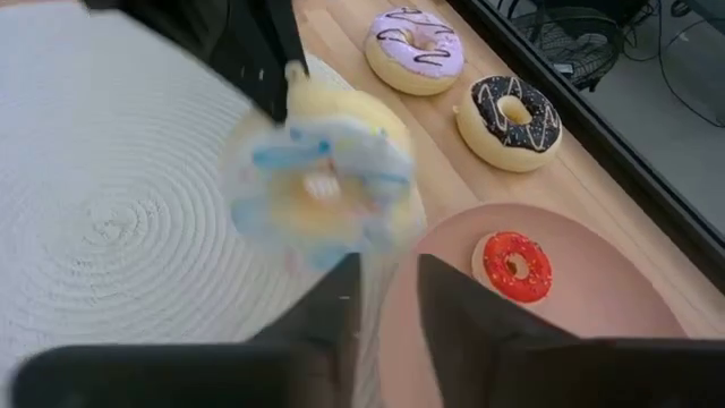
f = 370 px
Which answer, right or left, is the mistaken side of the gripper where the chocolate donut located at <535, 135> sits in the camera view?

Left.

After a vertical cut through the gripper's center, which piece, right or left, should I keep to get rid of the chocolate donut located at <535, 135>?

Left.

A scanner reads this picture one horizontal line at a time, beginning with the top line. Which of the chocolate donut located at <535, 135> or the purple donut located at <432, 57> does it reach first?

The purple donut.

